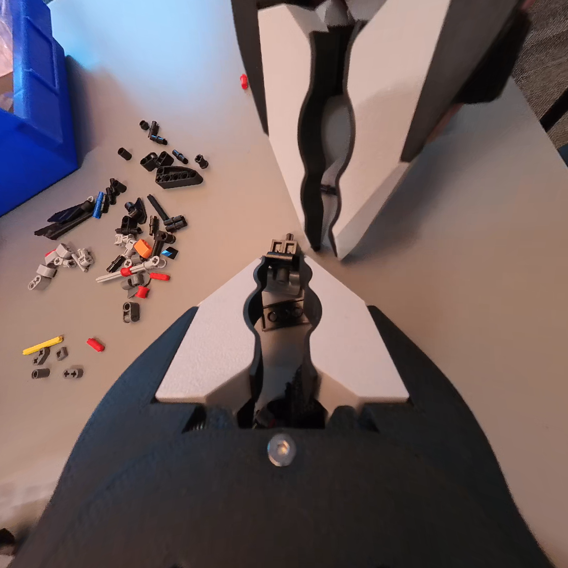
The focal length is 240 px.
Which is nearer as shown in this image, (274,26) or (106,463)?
(106,463)

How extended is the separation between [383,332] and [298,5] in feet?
0.39

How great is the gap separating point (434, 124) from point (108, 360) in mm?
232

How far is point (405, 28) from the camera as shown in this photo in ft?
0.21

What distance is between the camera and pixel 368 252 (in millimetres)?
145

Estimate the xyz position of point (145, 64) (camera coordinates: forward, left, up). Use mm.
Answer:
(241, 139, 222)

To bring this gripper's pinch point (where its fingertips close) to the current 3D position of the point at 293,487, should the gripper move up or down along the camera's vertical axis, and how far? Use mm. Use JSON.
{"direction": "down", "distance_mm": 53}

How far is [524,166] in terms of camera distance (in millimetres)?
131

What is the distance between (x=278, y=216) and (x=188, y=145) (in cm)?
11.1

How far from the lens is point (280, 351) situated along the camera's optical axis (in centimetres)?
14.7

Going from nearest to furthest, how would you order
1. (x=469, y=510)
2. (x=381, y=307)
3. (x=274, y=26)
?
(x=469, y=510) < (x=274, y=26) < (x=381, y=307)

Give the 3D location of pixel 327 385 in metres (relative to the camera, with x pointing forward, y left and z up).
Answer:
(0.067, -0.012, -0.029)

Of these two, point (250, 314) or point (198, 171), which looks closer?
point (250, 314)

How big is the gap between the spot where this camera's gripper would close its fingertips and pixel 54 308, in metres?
0.21

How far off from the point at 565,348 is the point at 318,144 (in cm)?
15.0

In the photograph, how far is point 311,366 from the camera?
71 mm

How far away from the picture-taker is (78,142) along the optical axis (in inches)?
9.62

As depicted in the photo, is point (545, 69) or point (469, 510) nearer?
point (469, 510)

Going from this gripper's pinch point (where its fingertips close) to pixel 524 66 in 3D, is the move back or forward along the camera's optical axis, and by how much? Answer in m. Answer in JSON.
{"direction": "forward", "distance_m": 0.713}

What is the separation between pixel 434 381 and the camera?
0.07m

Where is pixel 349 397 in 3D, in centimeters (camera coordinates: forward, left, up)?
(6.4, -1.7, -3.0)

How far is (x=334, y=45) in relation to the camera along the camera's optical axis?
87 millimetres

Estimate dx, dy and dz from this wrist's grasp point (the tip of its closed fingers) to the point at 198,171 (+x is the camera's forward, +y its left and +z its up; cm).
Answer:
(4.2, 7.0, 7.6)

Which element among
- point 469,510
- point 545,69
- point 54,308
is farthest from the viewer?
point 545,69

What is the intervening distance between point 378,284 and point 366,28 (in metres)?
0.11

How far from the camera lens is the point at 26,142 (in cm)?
19.5

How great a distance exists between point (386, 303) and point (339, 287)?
0.156 ft
